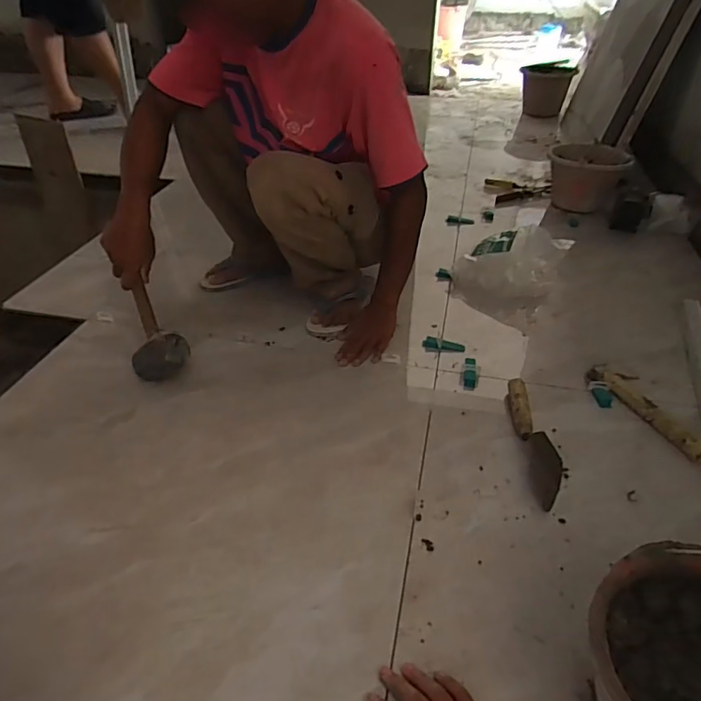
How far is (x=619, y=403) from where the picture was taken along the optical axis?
932mm

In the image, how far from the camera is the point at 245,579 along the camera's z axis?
26.57 inches

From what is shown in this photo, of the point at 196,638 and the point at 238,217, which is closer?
the point at 196,638

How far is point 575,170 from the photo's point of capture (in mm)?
1528

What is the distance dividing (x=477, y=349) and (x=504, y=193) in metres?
0.857

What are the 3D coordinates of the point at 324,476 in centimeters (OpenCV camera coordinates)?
(-4.3, 20.7, 84.4)

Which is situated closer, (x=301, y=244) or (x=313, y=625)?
(x=313, y=625)

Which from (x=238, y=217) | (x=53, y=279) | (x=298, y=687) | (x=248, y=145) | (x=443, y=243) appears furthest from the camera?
(x=443, y=243)

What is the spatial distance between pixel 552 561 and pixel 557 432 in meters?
0.251

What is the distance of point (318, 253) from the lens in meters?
0.970

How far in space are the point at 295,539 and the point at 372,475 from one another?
0.171 m

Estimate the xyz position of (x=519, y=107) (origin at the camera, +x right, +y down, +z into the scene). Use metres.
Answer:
(0.855, -1.228, 2.588)

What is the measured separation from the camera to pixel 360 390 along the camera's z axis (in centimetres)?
97.7

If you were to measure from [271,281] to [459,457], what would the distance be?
2.064 feet

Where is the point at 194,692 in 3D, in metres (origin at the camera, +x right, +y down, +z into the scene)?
(-0.175, 0.384, 0.574)

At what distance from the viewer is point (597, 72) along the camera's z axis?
2.018m

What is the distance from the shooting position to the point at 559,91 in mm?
2368

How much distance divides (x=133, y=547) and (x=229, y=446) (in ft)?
0.677

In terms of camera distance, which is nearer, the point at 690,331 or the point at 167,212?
the point at 690,331

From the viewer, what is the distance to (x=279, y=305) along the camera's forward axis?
116.4cm

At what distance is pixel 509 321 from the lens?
4.108 ft

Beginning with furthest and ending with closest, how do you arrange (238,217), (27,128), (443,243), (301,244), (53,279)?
(27,128) > (443,243) > (53,279) > (238,217) > (301,244)

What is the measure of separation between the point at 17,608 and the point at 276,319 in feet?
2.217
